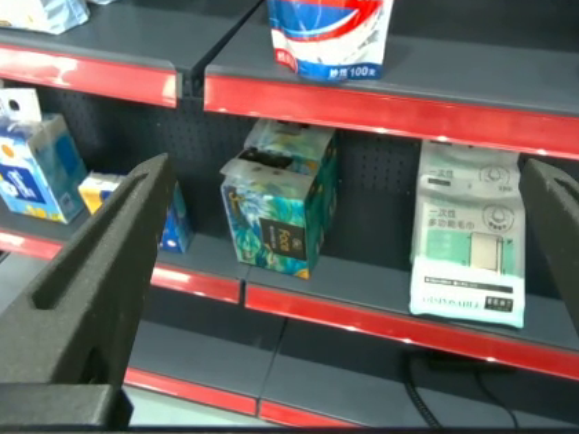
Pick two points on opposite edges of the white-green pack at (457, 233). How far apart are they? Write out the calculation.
Physical size ≈ 16.8 cm
Edge pixels: (413, 230), (523, 238)
Size in pixels = √((523 - 413)² + (238 - 230)²) = 110 px
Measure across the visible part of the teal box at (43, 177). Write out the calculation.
Physical size ≈ 19.0 cm
Edge pixels: (7, 117), (69, 220)
Size in pixels = √((69 - 7)² + (220 - 117)²) = 120 px
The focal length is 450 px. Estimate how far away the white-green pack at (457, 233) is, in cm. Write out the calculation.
Distance = focal length · physical size / size in pixels = 450 · 16.8 / 110 = 68.7 cm
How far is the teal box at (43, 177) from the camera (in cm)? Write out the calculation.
Distance = focal length · physical size / size in pixels = 450 · 19.0 / 120 = 71.2 cm
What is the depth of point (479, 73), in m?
0.482
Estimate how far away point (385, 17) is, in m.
0.440
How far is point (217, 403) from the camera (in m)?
0.918
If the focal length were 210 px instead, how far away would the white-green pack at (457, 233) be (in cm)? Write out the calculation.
Distance = focal length · physical size / size in pixels = 210 · 16.8 / 110 = 32.1 cm
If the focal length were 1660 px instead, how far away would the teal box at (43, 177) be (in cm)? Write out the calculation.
Distance = focal length · physical size / size in pixels = 1660 · 19.0 / 120 = 262.8 cm
